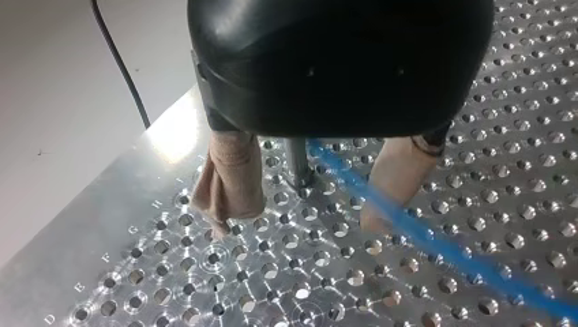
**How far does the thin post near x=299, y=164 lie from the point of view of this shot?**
About 0.234 m

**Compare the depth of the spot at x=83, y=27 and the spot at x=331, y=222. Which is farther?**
The spot at x=83, y=27

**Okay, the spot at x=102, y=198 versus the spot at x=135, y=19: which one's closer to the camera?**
The spot at x=102, y=198

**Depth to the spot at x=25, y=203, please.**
About 1.114 m

